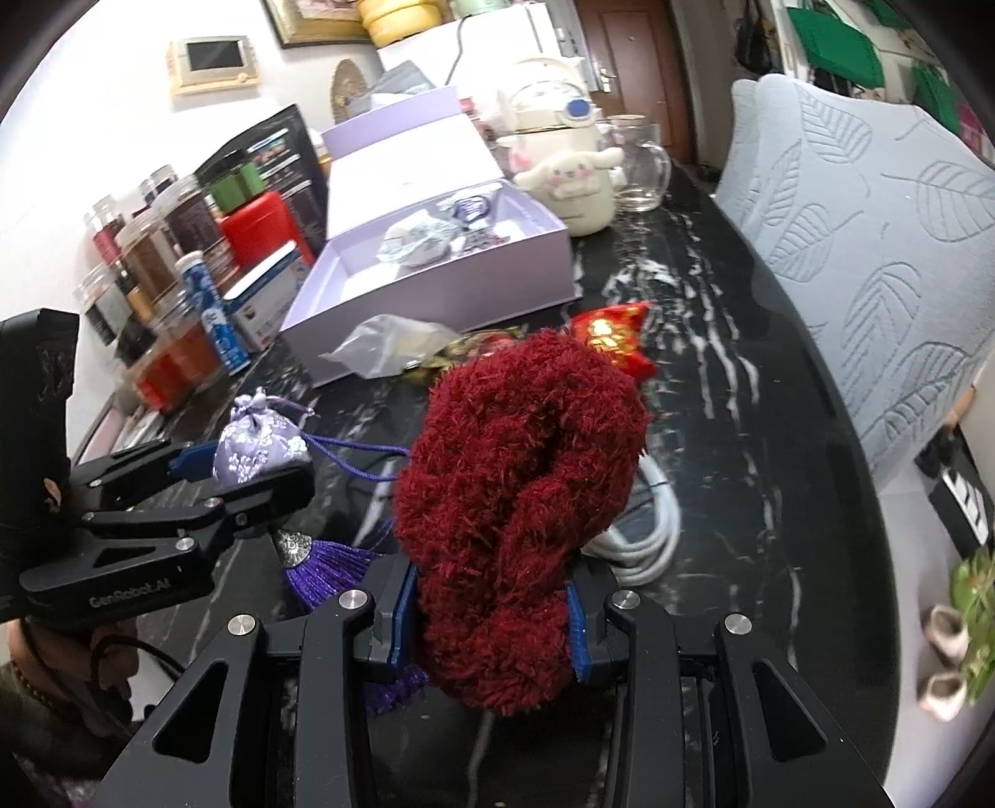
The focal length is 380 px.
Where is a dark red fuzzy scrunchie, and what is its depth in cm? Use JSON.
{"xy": [530, 444], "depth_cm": 8.7}
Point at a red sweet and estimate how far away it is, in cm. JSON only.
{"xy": [609, 329], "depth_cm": 19.9}
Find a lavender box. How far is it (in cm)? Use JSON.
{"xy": [505, 281], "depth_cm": 25.7}
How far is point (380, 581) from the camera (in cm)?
8.4
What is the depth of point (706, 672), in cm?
6.0
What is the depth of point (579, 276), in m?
0.30
